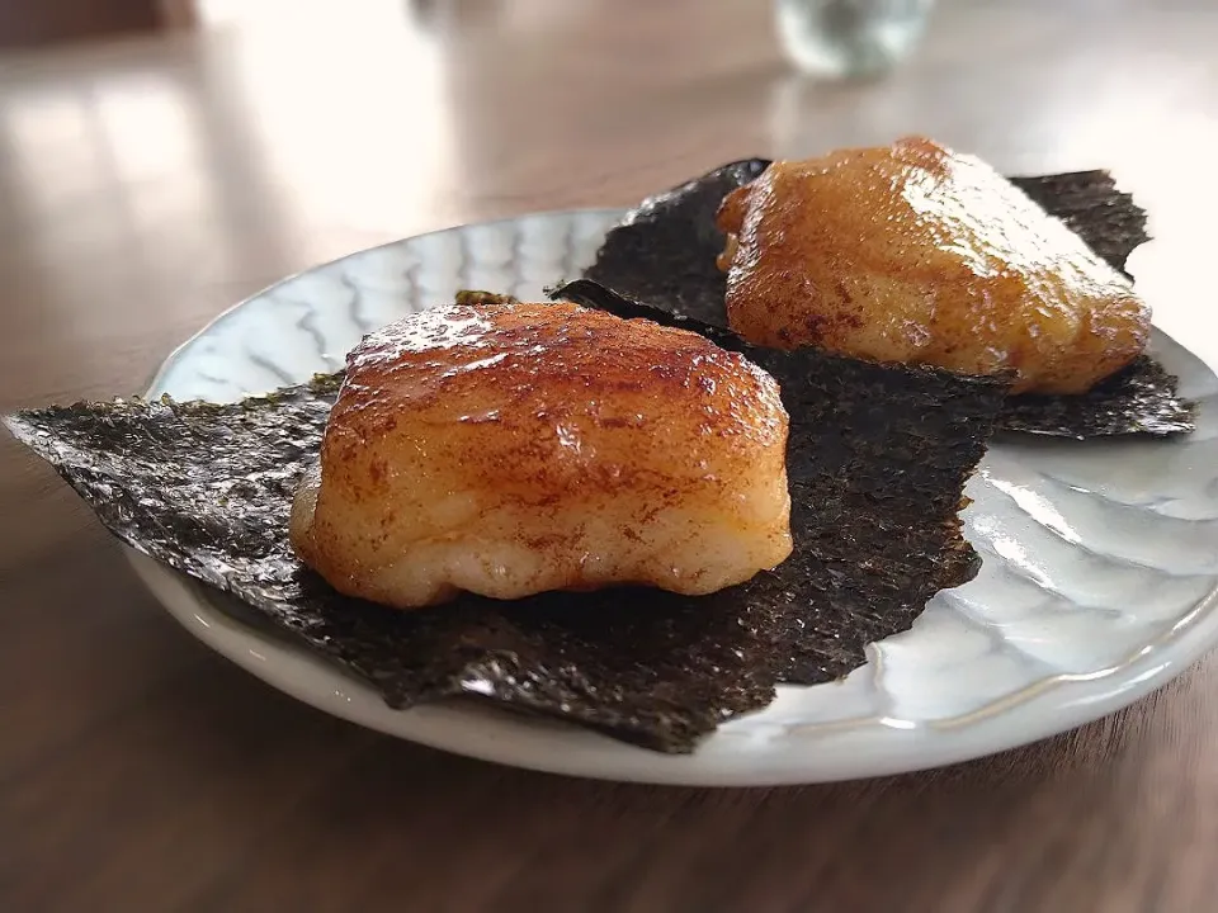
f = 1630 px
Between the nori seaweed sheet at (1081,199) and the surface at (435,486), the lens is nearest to the surface at (435,486).
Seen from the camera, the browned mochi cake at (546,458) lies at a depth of 17.4 cm.
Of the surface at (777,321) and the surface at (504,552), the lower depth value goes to the surface at (504,552).
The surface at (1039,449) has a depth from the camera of 21.1 cm.
